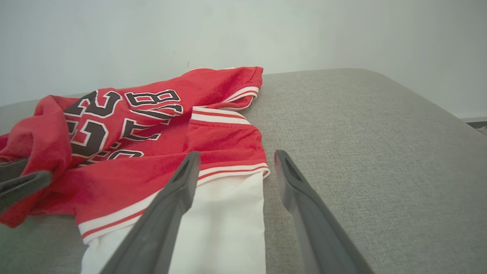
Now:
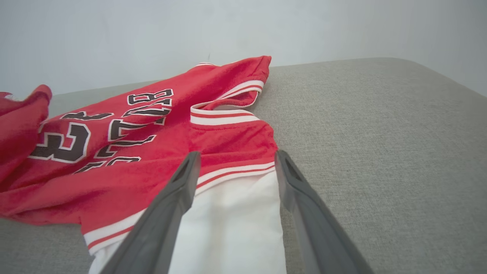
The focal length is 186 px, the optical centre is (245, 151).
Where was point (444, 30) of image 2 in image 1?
[407, 43]
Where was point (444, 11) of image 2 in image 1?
[407, 25]
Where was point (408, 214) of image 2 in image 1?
[353, 212]
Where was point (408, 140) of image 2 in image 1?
[360, 145]
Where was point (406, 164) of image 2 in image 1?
[355, 167]
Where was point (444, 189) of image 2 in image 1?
[387, 189]
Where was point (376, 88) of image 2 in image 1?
[338, 98]
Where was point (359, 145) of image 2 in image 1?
[316, 150]
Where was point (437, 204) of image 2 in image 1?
[379, 202]
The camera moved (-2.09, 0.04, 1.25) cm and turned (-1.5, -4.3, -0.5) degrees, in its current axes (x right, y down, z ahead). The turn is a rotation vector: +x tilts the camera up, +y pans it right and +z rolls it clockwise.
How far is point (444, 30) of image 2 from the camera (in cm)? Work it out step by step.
Match in image 1: (407, 43)
Lens distortion: too large to triangulate
Depth ≈ 46.4 cm
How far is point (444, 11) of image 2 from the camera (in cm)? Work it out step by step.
Match in image 1: (407, 25)
Lens distortion: too large to triangulate
Depth ≈ 43.7 cm
